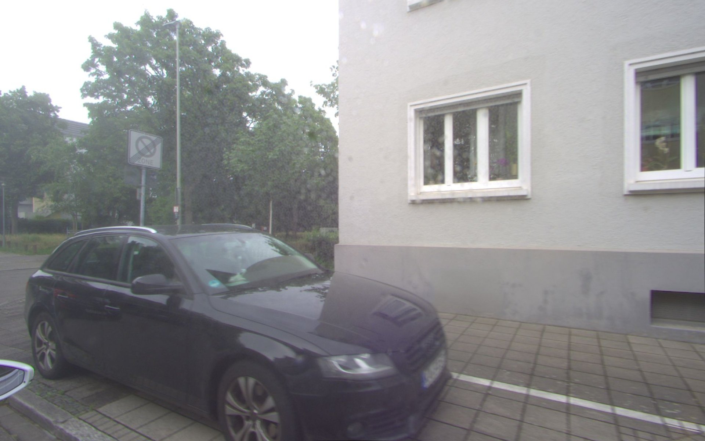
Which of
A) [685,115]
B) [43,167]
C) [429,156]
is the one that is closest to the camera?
[685,115]

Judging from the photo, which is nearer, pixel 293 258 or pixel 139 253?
pixel 139 253

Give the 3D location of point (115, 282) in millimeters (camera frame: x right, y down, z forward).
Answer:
(-2002, 449, 3034)

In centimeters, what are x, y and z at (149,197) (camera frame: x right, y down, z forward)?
(-1963, -280, 3483)

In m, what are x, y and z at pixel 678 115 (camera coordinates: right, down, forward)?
(4.27, -1.41, 4.74)

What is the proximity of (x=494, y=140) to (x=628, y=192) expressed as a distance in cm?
204

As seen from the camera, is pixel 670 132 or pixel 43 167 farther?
pixel 43 167

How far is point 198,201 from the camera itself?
28.3 metres

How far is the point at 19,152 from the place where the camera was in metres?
28.9

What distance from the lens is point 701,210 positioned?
13.8 feet

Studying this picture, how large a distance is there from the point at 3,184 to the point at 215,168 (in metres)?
19.0

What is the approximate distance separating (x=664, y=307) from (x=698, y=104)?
7.87ft

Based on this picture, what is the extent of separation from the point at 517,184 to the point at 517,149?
558mm

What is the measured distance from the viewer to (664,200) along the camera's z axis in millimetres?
4372

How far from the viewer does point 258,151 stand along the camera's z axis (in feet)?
48.1

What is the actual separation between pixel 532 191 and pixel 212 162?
21.9m

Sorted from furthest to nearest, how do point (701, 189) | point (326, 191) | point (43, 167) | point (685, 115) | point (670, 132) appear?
point (326, 191), point (43, 167), point (670, 132), point (685, 115), point (701, 189)

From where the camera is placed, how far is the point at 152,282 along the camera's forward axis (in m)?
3.33

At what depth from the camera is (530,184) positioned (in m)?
5.11

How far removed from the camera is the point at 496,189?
5567mm

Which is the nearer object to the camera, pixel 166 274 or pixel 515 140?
pixel 166 274

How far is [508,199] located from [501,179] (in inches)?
19.8

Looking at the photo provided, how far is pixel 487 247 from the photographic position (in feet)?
17.7
